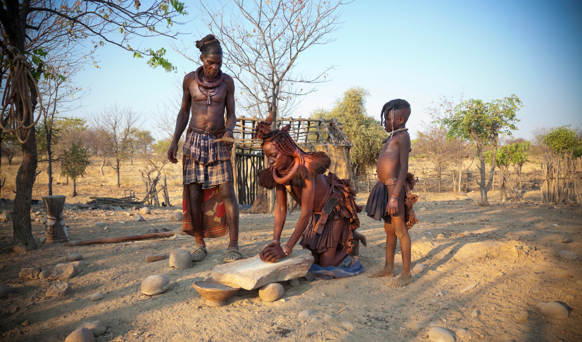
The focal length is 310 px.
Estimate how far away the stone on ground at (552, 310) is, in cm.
216.0
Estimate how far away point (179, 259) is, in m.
3.244
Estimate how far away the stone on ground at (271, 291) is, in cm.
248.0
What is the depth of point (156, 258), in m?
3.557
